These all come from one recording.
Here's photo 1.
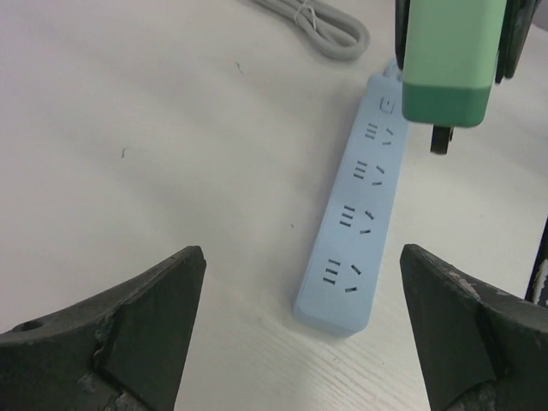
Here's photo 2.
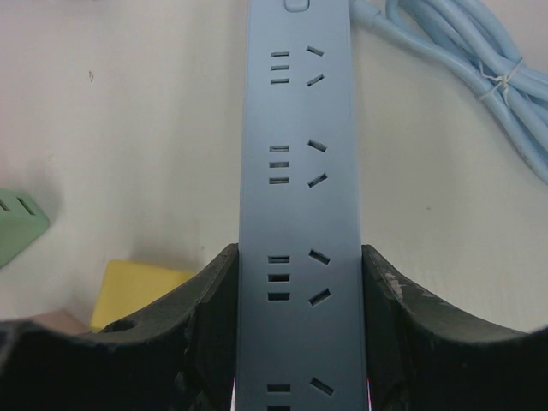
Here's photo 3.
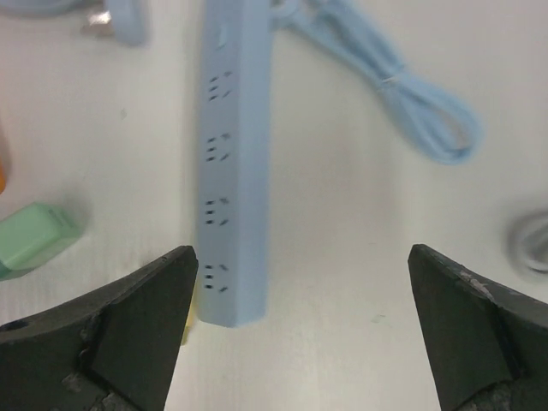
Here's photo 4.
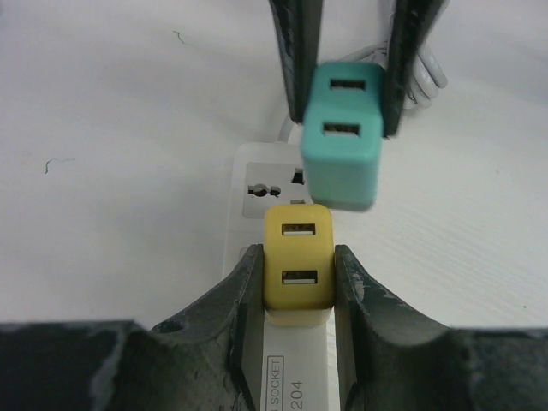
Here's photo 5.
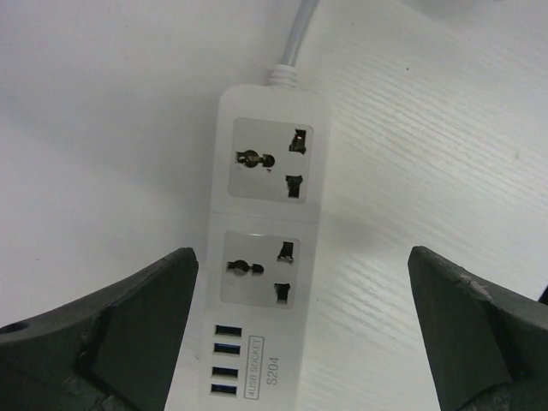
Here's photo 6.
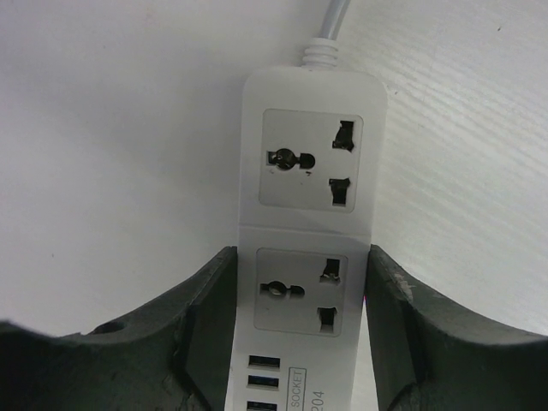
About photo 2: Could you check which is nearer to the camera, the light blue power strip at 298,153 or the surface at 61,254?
the light blue power strip at 298,153
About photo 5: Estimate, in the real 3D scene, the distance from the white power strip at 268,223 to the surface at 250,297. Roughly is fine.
about 4 cm
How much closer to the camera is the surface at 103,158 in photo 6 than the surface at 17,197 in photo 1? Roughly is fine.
9 cm
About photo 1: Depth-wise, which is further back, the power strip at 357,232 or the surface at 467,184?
the surface at 467,184
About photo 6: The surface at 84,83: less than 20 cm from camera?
yes
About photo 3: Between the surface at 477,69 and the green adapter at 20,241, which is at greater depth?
the surface at 477,69
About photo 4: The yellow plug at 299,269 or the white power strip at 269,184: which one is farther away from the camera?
the white power strip
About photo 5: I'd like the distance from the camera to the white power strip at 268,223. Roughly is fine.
about 16 cm
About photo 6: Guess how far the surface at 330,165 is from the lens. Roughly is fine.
about 13 cm
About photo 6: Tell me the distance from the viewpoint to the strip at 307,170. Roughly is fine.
about 13 cm
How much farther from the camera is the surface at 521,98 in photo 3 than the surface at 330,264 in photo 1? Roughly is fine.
10 cm
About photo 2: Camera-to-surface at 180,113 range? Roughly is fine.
about 22 cm
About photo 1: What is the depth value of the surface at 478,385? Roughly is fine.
about 8 cm
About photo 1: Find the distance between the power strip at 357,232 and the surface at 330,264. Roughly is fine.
about 3 cm
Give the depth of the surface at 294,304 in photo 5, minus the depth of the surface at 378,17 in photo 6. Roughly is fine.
3 cm
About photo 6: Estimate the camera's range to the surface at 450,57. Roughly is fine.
about 14 cm
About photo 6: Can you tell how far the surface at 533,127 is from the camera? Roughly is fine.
about 14 cm
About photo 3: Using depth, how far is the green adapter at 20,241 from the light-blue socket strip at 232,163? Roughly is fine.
about 13 cm
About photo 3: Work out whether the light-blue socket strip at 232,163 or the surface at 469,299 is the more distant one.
the light-blue socket strip at 232,163
